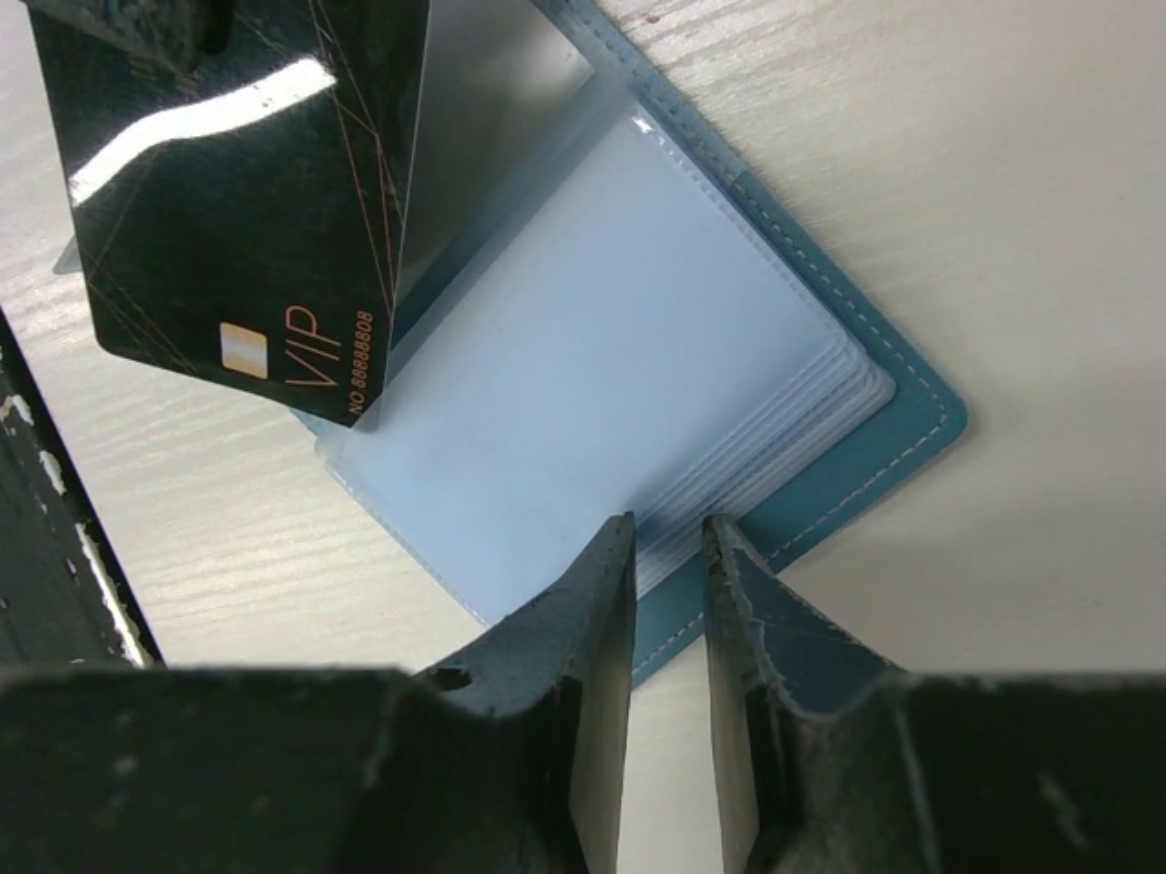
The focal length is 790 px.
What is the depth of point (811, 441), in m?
0.141
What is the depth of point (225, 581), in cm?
19.1
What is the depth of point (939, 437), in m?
0.138
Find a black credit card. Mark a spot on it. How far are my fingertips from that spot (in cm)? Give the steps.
Where the fingertips would meet: at (667, 528), depth ≈ 15.0 cm
Black credit card: at (237, 162), depth ≈ 12.0 cm
Ahead = object depth − fingertip depth = 12.0 − 15.0 = -3.0 cm
Right of the fingertips ≈ -6.6 cm
Down from the fingertips ≈ -5.9 cm
Straight-line distance = √(ahead² + right² + down²) = √((-3.0)² + (-6.6)² + (-5.9)²) = 9.3 cm
